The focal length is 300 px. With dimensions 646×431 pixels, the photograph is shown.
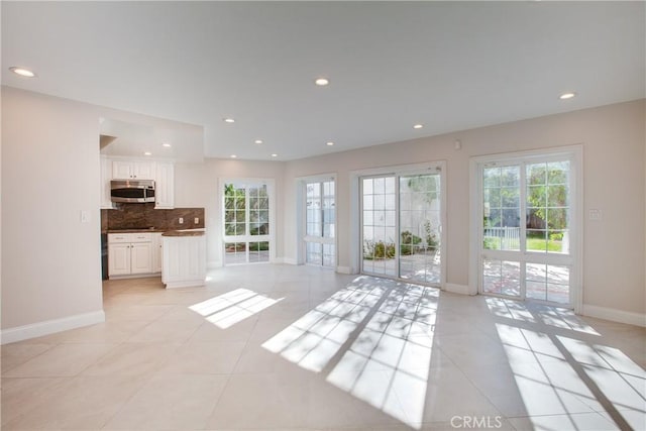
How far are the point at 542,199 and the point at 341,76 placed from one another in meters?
3.37

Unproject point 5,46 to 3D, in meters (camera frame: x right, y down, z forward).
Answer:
(-2.40, -1.27, 2.27)

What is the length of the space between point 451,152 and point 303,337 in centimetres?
364

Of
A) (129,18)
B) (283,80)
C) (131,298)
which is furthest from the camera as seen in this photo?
(131,298)

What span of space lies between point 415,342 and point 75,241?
3846mm

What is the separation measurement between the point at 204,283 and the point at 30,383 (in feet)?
10.2

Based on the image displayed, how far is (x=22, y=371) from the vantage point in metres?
2.47

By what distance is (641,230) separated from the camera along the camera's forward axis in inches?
135

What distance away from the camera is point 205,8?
186cm

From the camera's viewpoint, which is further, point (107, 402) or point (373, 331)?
point (373, 331)

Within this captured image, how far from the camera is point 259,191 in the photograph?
7.60m

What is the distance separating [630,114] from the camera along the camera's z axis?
3.45 m

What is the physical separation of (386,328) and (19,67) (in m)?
4.24

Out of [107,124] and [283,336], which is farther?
[107,124]

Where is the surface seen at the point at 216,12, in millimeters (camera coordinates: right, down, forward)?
(-675, -1286, 1900)

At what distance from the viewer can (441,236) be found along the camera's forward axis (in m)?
4.96

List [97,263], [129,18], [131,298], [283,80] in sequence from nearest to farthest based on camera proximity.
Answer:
[129,18], [283,80], [97,263], [131,298]

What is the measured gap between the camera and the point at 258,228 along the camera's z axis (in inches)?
299

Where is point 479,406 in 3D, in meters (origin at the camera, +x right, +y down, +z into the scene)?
(1.07, 1.30, 2.04)

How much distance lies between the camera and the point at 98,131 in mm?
3502

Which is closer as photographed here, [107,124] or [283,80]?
[283,80]

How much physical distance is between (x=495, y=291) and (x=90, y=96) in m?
5.84

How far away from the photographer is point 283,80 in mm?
2861
